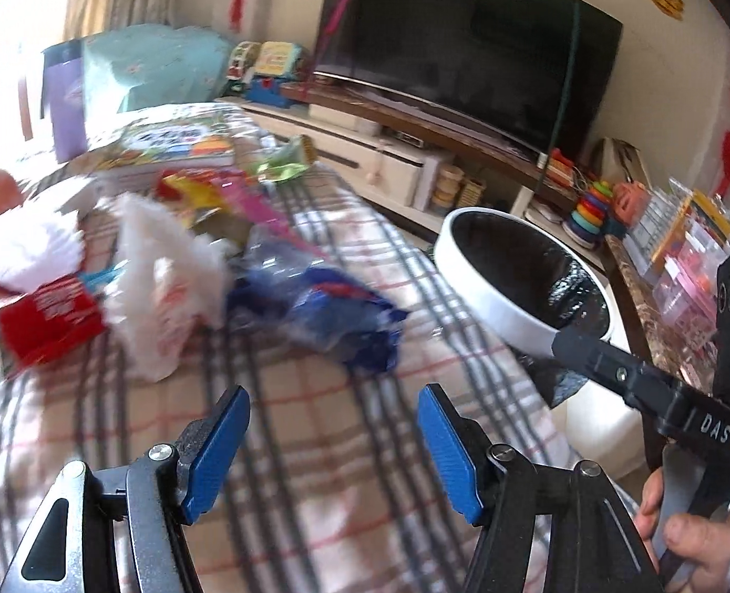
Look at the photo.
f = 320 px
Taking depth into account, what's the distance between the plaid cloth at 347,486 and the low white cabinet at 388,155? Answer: roughly 118.2 centimeters
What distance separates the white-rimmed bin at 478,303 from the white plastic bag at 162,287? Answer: roughly 21.1 centimeters
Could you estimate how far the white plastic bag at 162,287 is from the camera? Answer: roughly 13.7 centimeters
